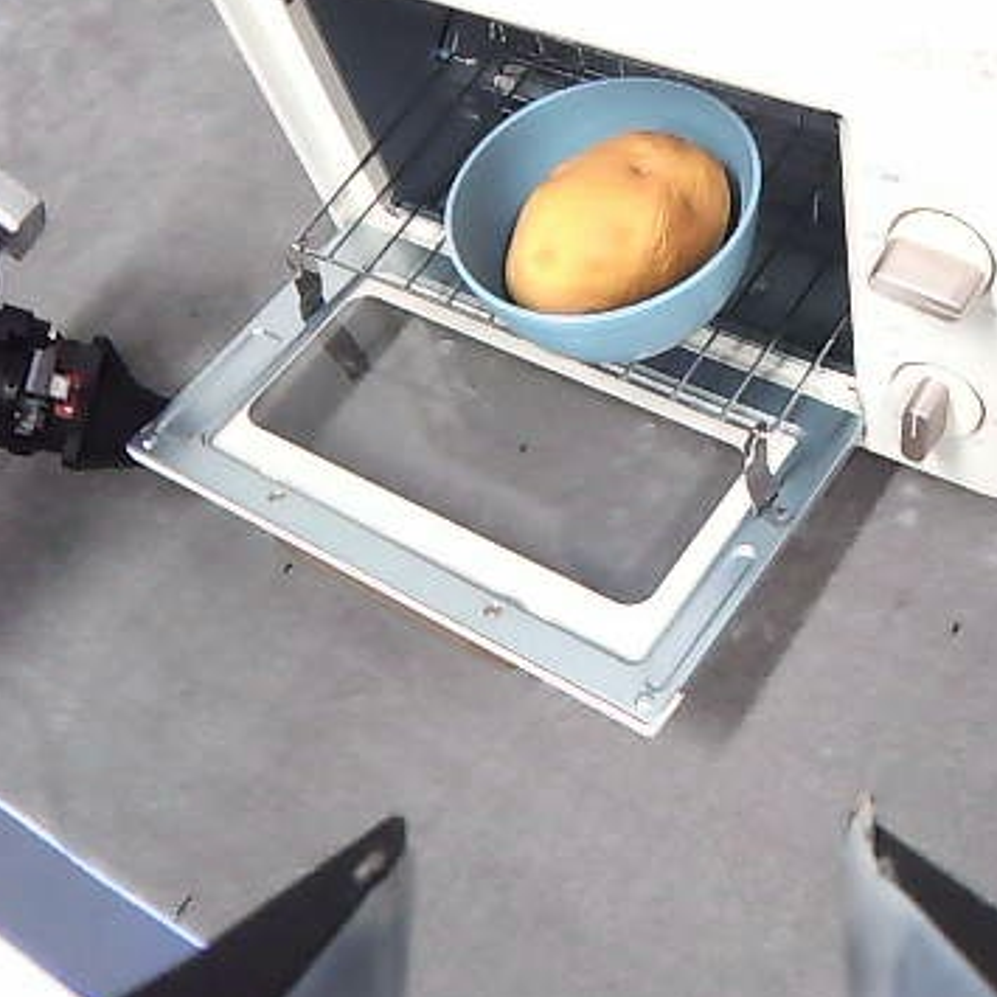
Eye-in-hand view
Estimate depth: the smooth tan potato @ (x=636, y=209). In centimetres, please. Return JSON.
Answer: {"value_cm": 45.8}
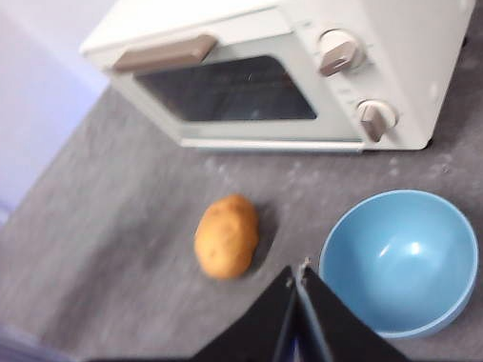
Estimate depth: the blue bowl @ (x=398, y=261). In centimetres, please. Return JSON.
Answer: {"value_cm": 37.8}
